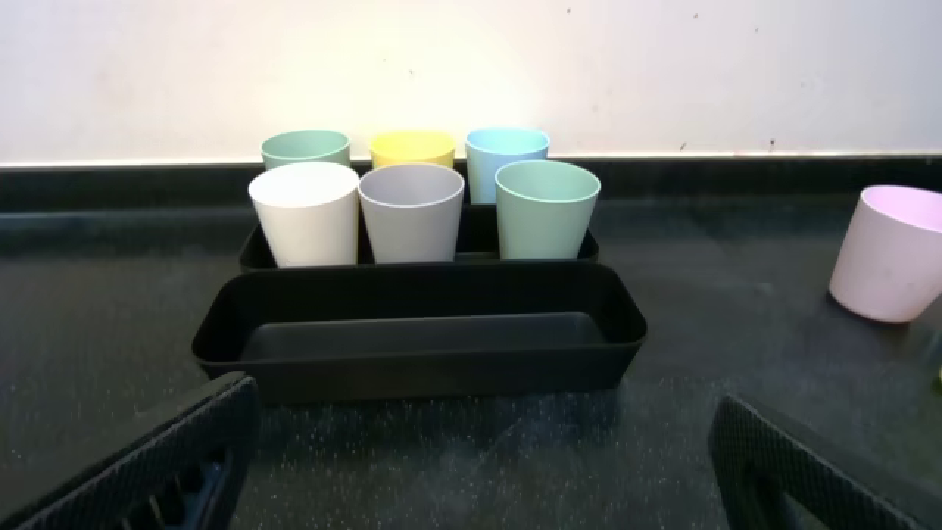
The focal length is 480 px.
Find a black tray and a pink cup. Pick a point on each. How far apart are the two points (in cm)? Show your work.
Black tray: at (374, 331), depth ≈ 33.1 cm
Pink cup: at (888, 270), depth ≈ 33.6 cm
Gap in the image plane ≈ 36.6 cm
Depth gap = 33.6 - 33.1 = 0.5 cm
Total distance = √(gap in the image plane² + depth gap²) = √(36.6² + 0.5²) = 36.6 cm
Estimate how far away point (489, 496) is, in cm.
23.3
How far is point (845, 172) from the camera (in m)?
0.518
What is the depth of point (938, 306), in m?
0.375
